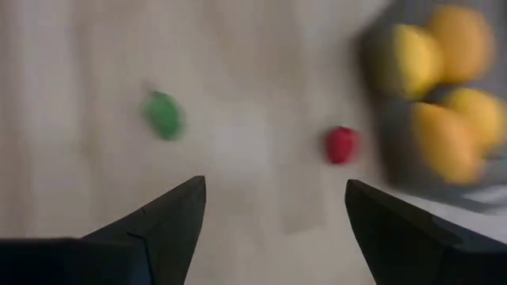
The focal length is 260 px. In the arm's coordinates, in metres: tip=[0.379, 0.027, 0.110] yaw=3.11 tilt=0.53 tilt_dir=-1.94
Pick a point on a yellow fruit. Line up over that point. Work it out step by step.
Yellow fruit: pixel (442, 131)
Spot straight below the gripper: (241, 184)
Offset right in the image ≈ 0.165 m
Offset up in the image ≈ 0.045 m
Image right, in the arm's axes = (cos(yaw), sin(yaw)) = (cos(3.11), sin(3.11)) = (-1.000, 0.032)
Image up, in the arm's axes = (-sin(yaw), cos(yaw)) = (-0.032, -1.000)
Move = offset right × image right + offset up × image up = 0.165 × (-1.000, 0.032) + 0.045 × (-0.032, -1.000) = (-0.166, -0.040) m
New position = tip + move = (0.379, 0.027) + (-0.166, -0.040) = (0.213, -0.013) m
Length of the move = √((-0.166)² + (-0.040)²) = 0.171 m
Lined up already (within 0.02 m)? 0.171 ≥ 0.02, so no
